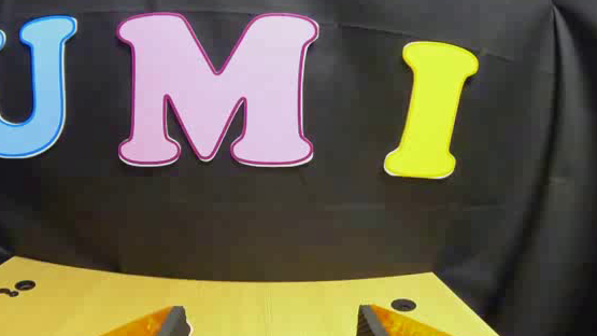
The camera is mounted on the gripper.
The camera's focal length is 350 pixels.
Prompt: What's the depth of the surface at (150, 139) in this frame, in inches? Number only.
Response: 22.7

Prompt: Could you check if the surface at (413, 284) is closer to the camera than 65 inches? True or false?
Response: True.

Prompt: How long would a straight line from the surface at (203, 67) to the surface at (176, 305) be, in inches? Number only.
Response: 20.1

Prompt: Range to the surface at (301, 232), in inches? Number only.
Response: 27.4

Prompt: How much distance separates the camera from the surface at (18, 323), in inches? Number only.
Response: 16.2

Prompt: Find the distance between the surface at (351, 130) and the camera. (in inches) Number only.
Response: 25.4

